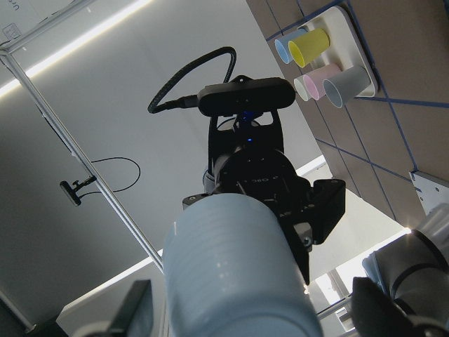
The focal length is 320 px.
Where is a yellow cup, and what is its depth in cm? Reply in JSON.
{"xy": [307, 45], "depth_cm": 82.1}
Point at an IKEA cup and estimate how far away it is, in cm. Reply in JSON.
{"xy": [298, 82], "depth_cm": 94.4}
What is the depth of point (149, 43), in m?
2.124
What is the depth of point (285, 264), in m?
0.137
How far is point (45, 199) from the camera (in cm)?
232.3
